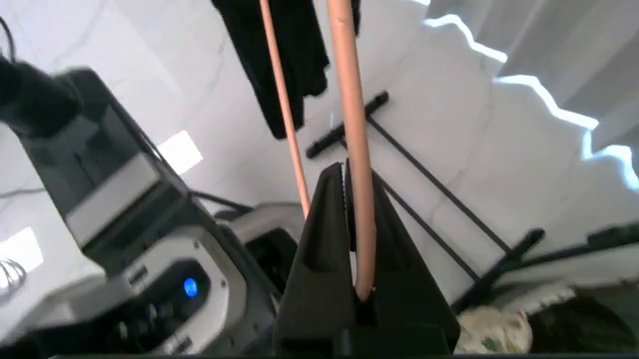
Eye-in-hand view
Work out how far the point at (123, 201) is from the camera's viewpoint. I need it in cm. 42.2 centimeters
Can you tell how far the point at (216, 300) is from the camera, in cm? 37.4 centimeters
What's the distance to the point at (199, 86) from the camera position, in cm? 139.1 centimeters
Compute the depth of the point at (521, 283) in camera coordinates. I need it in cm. 88.8 centimeters
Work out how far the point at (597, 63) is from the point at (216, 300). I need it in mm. 1302 millimeters
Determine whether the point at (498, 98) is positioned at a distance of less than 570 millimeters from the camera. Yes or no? No
